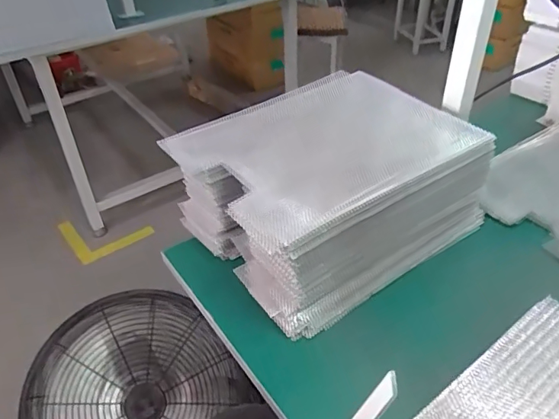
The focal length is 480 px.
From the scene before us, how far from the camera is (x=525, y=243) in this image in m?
0.655

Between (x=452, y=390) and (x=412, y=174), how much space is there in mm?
232

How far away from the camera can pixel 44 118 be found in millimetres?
2280

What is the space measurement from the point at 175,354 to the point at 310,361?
1.504 ft

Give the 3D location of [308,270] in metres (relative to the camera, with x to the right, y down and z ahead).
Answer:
(0.030, 0.063, 0.502)

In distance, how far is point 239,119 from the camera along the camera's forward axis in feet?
2.179

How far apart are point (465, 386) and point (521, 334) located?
0.341 ft

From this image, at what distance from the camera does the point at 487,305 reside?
0.633 metres

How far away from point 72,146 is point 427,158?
190.6 cm

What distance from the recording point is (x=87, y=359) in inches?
38.61

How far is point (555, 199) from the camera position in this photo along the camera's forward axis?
2.272ft

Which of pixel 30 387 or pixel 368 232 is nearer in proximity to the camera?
pixel 368 232

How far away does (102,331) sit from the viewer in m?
1.008

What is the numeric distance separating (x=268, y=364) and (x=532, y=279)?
1.205 feet

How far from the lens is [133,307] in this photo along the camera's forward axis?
1.021 meters

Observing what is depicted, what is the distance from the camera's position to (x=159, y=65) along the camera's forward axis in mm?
2766

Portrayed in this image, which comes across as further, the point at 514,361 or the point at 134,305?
the point at 134,305

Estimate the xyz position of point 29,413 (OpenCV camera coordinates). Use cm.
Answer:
(-47.3, 38.5, 91.2)

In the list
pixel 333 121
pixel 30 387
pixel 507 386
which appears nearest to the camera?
pixel 507 386

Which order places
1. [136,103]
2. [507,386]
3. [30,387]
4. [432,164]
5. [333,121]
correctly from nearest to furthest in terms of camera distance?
[507,386] → [432,164] → [333,121] → [30,387] → [136,103]

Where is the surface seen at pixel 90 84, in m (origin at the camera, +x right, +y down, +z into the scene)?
(-1.028, -0.678, 2.623)

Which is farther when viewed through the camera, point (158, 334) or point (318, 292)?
point (158, 334)

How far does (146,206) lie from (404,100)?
130.2cm
